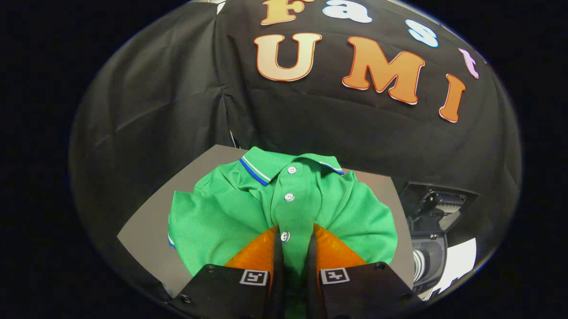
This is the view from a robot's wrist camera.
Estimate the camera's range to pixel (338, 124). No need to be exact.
76 centimeters
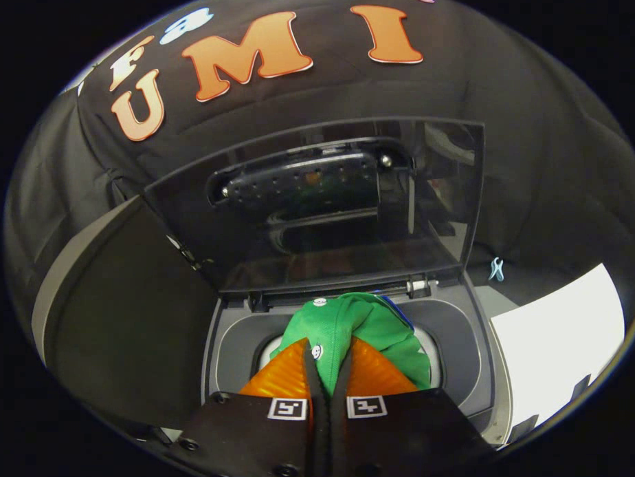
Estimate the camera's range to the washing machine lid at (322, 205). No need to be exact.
24 centimeters
